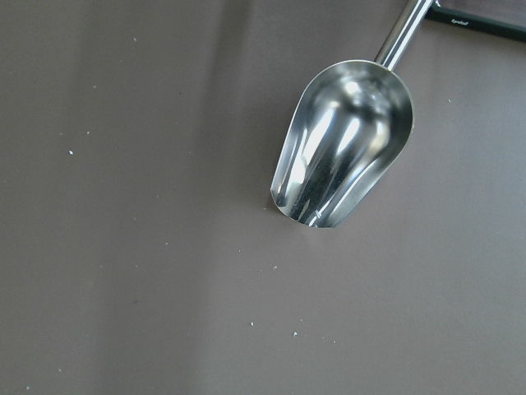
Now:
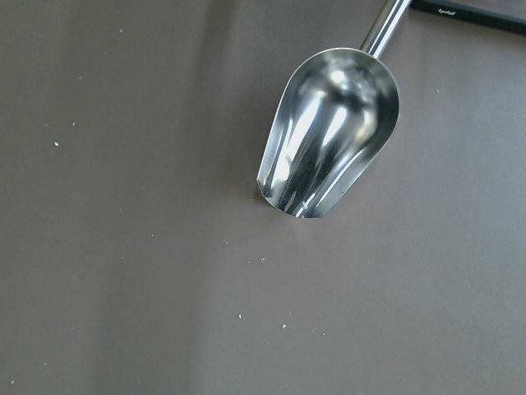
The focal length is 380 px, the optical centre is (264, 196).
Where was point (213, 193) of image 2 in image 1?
[226, 202]
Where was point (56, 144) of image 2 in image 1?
[70, 152]
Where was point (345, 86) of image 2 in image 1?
[359, 97]
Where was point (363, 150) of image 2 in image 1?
[376, 160]
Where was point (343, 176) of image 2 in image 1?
[356, 186]
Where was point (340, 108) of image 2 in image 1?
[354, 118]
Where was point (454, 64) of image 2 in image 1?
[466, 74]
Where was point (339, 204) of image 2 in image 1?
[351, 213]
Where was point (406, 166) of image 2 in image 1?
[417, 176]
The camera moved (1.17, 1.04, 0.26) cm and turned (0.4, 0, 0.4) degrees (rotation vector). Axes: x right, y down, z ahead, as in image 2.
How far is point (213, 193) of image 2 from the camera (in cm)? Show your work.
Same point in image 1: (226, 202)
Lens distortion: small
Without the rotation = (226, 202) rotated by (-0.4, 0, -0.4) degrees = (226, 205)
Shift in x = 226 - 213 = 13 px
Pixels from centre = 226 - 264 = -38 px
Depth = (focal length * move right - pixels from centre * move ahead) / shift = (380 * 1.17 - (-38) * 0.26) / 13 = (444.6 - (-9.88)) / 13 = 454.48 / 13 = 35.0 cm
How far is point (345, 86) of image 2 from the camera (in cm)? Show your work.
Same point in image 1: (359, 97)
Lens distortion: small
Without the rotation = (359, 97) rotated by (-0.4, 0, -0.4) degrees = (358, 99)
Shift in x = 358 - 345 = 13 px
Pixels from centre = 358 - 264 = 94 px
Depth = (focal length * move right - pixels from centre * move ahead) / shift = (380 * 1.17 - 94 * 0.26) / 13 = (444.6 - 24.44) / 13 = 420.16 / 13 = 32.3 cm
